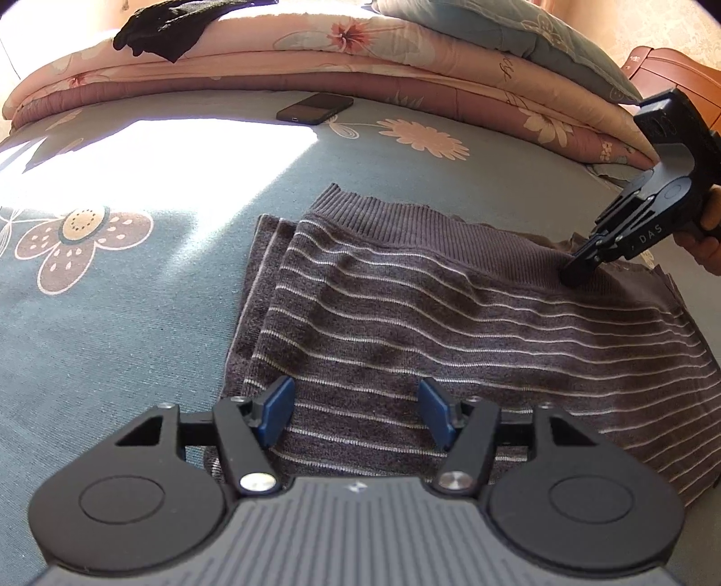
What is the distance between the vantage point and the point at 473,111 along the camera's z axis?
1.952 feet

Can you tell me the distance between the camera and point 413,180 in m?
0.358

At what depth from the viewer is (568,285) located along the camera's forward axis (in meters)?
0.256

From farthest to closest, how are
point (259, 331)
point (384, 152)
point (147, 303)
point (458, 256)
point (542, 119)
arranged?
1. point (542, 119)
2. point (384, 152)
3. point (458, 256)
4. point (147, 303)
5. point (259, 331)

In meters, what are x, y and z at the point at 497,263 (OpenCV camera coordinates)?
(0.117, -0.035, 0.261)

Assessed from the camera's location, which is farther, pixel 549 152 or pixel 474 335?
pixel 549 152

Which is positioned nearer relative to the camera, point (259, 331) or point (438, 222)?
point (259, 331)

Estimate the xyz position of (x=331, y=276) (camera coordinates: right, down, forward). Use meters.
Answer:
(-0.016, -0.017, 0.205)

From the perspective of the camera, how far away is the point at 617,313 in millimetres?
243

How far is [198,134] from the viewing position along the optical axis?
378 millimetres

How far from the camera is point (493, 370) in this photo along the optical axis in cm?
18.1

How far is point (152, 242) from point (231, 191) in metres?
0.094

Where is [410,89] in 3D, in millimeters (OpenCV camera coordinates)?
(109, -436, 573)

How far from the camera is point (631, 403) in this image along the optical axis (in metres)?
0.188

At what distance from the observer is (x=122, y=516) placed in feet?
0.140

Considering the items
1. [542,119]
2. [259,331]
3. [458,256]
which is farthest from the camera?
[542,119]

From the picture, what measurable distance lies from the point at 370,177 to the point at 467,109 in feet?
1.413

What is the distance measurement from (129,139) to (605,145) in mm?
1008

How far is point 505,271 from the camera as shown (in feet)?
0.842

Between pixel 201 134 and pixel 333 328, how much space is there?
36.8 centimetres

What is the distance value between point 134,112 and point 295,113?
32.6 centimetres

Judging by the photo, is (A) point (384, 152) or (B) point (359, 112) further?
(B) point (359, 112)

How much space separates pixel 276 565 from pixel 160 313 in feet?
0.640
